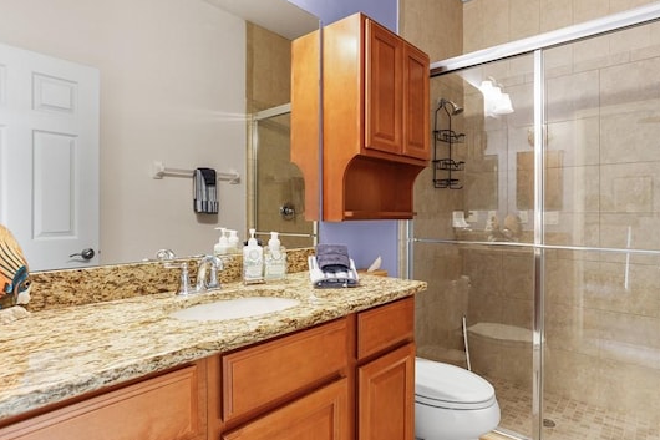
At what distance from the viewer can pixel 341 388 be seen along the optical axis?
45.2 inches

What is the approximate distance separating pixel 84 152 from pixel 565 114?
7.82ft

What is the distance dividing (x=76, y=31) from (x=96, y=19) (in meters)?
0.07

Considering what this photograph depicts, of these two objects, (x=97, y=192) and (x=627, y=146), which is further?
(x=627, y=146)

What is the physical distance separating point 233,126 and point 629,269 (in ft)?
7.31

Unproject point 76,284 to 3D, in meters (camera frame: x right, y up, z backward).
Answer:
(-0.69, -0.18, -1.13)

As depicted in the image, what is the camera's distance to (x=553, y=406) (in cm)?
218

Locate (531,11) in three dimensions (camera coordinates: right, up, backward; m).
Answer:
(1.35, 1.40, -2.62)

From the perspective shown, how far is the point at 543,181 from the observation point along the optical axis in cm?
211

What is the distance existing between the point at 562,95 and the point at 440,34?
89 cm

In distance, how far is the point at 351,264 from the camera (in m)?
1.50

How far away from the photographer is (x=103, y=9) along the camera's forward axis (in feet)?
3.85

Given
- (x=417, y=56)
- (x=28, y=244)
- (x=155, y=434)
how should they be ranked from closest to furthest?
(x=155, y=434)
(x=28, y=244)
(x=417, y=56)

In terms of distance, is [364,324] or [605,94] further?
[605,94]

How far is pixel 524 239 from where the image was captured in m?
2.19

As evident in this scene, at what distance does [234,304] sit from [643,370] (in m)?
2.25

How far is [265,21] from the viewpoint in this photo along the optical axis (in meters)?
1.62

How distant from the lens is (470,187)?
2.42 metres

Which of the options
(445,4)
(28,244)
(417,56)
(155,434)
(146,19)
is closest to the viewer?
(155,434)

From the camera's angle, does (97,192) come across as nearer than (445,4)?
Yes

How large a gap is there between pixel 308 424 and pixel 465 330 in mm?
1748

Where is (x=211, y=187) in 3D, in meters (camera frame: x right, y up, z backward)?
(-0.42, 0.12, -1.44)

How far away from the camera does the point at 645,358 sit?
6.99 ft
